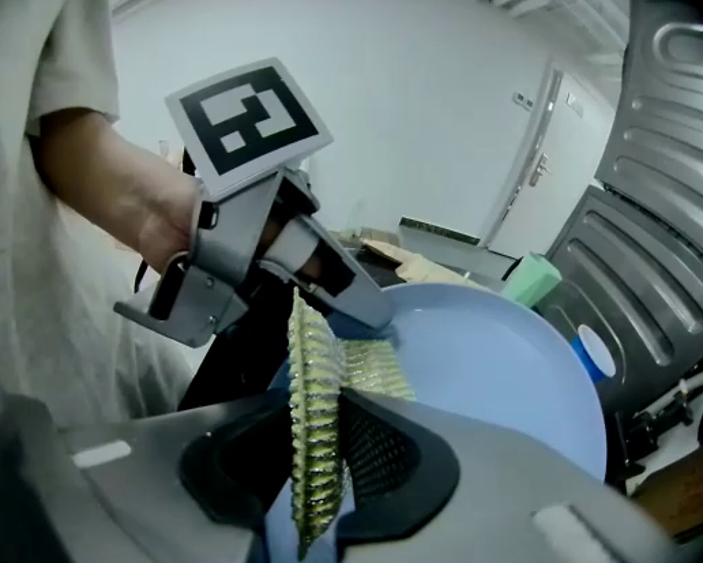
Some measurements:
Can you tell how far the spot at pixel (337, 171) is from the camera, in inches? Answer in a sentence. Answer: Along the camera's viewing axis, the spot at pixel (337, 171) is 67.7 inches out.
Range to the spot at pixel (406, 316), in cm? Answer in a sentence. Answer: The spot at pixel (406, 316) appears at a camera distance of 16.7 centimetres.
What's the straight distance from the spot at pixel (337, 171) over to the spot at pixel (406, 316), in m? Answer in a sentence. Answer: The segment joining the spot at pixel (337, 171) and the spot at pixel (406, 316) has a length of 1.863 metres.
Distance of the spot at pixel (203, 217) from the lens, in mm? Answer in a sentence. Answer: The camera sees the spot at pixel (203, 217) at a depth of 90 millimetres.
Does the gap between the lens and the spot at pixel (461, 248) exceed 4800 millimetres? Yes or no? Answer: no
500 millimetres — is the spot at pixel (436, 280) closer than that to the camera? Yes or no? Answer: yes
